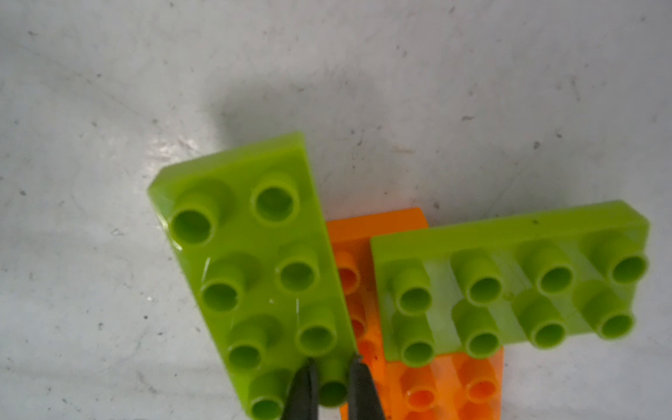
Quick one: depth of the angled lime-green brick at (x=252, y=270)? Roughly is fine.
Answer:
9 centimeters.
Quick one: depth of point (x=279, y=377)? Roughly is fine.
Answer:
10 centimeters.
Quick one: depth of point (x=296, y=217)? Roughly is fine.
Answer:
8 centimeters.
Quick one: depth of point (x=549, y=109)? Roughly is fine.
Answer:
10 centimeters.
Quick one: depth of point (x=292, y=45)? Roughly is fine.
Answer:
9 centimeters.
Quick one: depth of point (x=247, y=86)? Roughly is fine.
Answer:
9 centimeters.
What's the straight distance from point (x=608, y=166) over to the angled lime-green brick at (x=252, y=270)? Roughly is fine.
Answer:
10 centimeters.
Depth reading at point (x=608, y=166)? Roughly is fine.
Answer:
11 centimeters.
